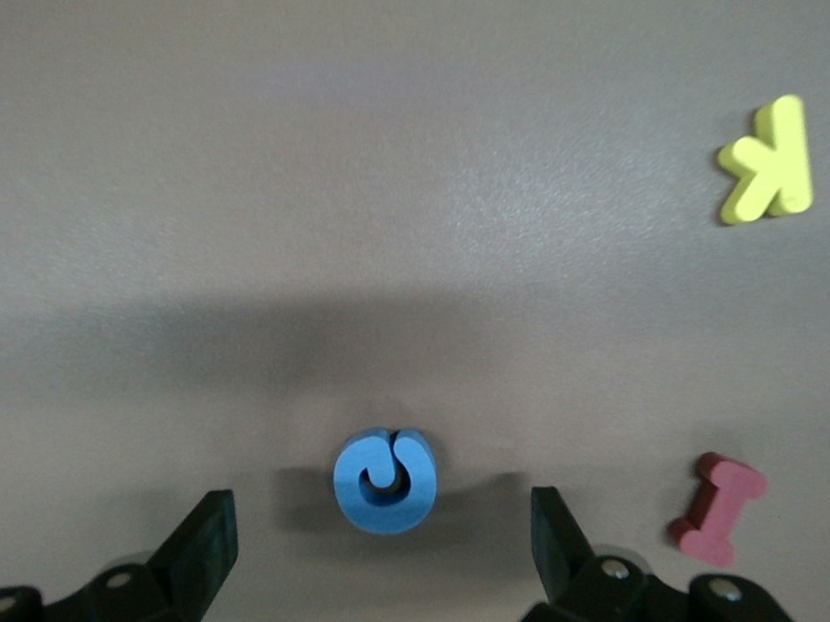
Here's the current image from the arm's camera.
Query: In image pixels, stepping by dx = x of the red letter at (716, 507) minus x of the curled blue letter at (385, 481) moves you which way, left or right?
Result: right
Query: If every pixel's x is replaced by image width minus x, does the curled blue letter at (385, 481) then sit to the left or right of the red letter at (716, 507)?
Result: right
